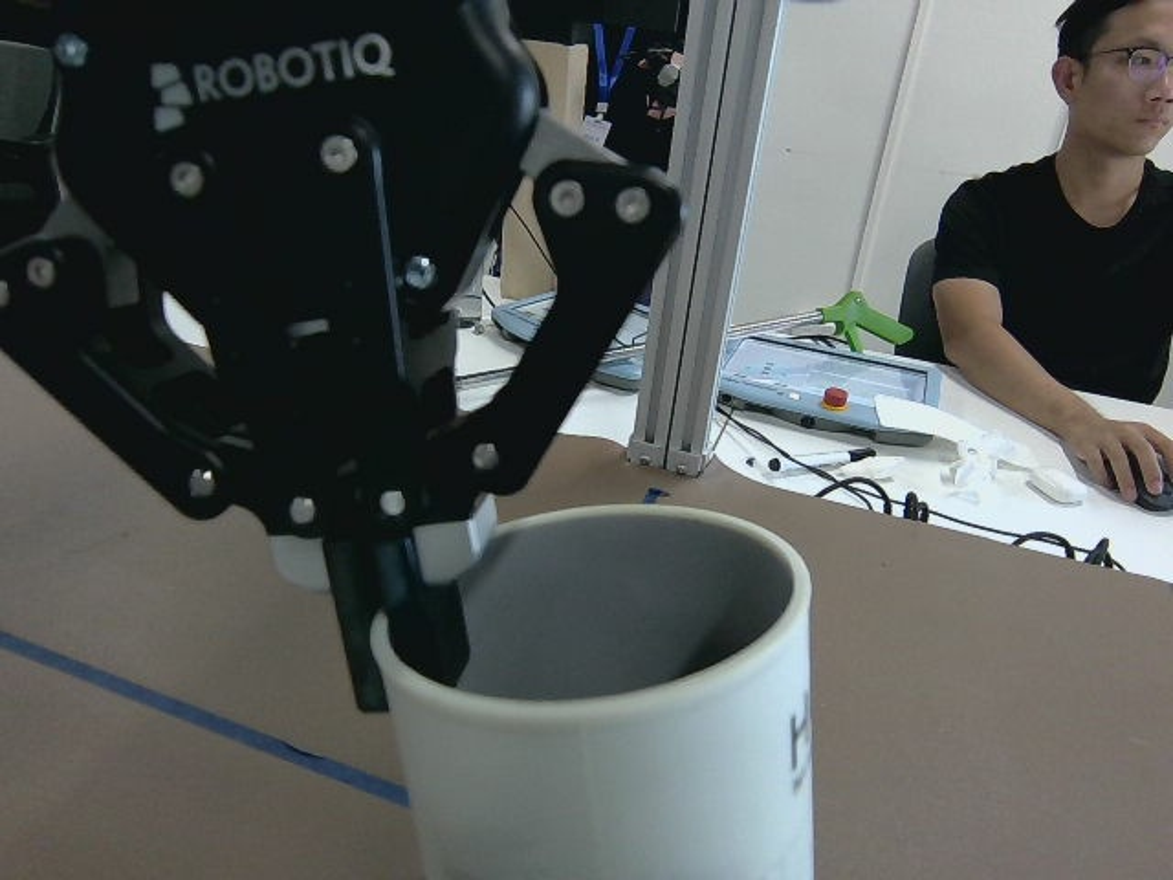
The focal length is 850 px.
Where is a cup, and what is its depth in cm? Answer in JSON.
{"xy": [620, 732], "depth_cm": 14.4}
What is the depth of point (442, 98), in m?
0.155
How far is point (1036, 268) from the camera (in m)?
1.342
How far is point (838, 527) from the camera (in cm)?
67.9
